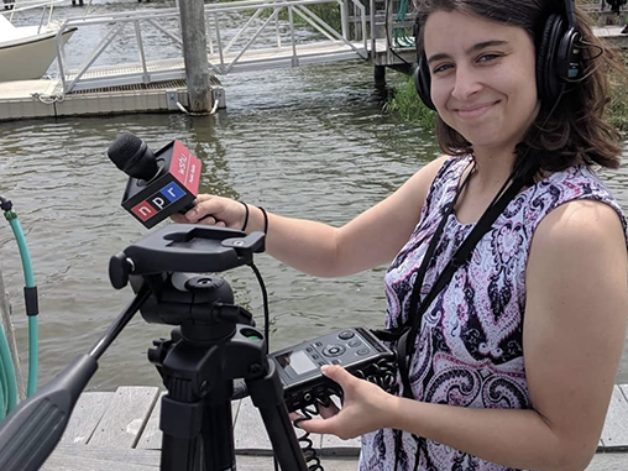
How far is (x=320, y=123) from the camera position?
33.3 ft

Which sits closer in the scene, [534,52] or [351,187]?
[534,52]

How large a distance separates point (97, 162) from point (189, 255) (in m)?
8.26

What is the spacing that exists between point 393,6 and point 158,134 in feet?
15.1

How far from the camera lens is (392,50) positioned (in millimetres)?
11212

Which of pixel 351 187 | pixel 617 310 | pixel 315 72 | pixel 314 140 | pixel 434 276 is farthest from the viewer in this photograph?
pixel 315 72

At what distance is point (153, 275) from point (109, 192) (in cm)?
702

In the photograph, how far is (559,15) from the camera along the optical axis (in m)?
1.15

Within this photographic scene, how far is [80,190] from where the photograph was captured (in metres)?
7.71

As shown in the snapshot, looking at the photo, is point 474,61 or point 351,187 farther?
point 351,187

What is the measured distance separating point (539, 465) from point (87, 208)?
6.63 m

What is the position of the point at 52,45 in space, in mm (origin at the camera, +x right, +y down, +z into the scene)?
(-4607, -3355, 12993)

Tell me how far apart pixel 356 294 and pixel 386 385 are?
3.97 meters

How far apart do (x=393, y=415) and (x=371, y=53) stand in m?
10.8

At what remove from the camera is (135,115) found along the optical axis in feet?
35.4

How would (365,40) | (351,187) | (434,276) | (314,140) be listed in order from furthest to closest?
(365,40) → (314,140) → (351,187) → (434,276)

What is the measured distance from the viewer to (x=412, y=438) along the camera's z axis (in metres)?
1.29

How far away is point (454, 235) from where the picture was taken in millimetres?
1241

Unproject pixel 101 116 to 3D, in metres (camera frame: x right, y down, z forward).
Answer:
(-3.11, -1.74, 10.82)

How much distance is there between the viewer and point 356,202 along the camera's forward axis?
688 cm

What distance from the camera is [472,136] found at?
1205 millimetres

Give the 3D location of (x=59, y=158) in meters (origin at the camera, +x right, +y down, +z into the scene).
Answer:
(-3.06, -0.92, 8.91)

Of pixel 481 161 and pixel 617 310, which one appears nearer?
pixel 617 310
